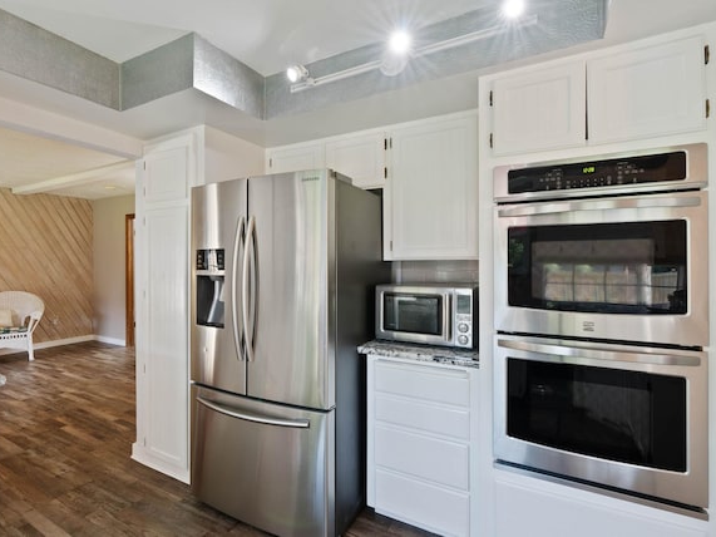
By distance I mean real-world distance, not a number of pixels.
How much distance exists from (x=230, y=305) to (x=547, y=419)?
1647 mm

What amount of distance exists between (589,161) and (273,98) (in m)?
1.77

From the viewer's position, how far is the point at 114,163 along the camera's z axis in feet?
14.0

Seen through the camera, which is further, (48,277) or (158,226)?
(48,277)

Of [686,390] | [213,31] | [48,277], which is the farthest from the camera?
[48,277]

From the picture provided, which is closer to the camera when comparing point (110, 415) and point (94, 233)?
point (110, 415)

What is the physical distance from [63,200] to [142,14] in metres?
6.06

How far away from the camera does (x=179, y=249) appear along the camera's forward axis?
247 centimetres

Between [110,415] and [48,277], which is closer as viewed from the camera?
[110,415]

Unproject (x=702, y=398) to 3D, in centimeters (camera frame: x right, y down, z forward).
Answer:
(129, 49, 145)

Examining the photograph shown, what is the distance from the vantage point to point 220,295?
2200 mm

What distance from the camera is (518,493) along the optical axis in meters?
1.73

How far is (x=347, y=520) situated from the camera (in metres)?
1.99

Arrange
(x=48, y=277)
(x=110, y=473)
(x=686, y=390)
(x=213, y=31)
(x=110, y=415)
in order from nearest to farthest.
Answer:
(x=686, y=390) → (x=213, y=31) → (x=110, y=473) → (x=110, y=415) → (x=48, y=277)

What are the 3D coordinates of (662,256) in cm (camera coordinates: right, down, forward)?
(118, -5, 149)

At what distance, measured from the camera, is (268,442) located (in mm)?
1911

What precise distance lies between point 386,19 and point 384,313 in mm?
1511

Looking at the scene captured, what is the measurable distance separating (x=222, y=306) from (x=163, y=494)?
4.18 feet

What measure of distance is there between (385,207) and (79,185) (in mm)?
4818

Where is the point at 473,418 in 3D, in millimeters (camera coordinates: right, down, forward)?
(561, 733, 1855)

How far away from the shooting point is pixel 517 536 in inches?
68.3

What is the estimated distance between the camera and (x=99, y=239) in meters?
6.55

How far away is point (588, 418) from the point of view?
1619mm
